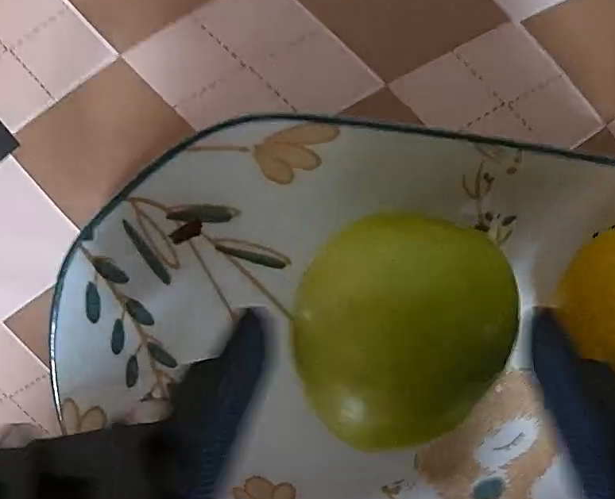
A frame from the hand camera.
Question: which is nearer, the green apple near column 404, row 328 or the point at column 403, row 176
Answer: the green apple near column 404, row 328

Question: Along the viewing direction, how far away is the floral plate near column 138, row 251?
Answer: 12.4 cm

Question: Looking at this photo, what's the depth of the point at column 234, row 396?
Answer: 9.4 cm

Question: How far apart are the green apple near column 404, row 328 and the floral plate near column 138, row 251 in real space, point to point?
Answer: 7.1 cm

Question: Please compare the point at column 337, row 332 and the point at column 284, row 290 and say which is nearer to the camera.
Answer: the point at column 337, row 332

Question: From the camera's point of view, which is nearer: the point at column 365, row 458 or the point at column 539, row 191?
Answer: the point at column 539, row 191

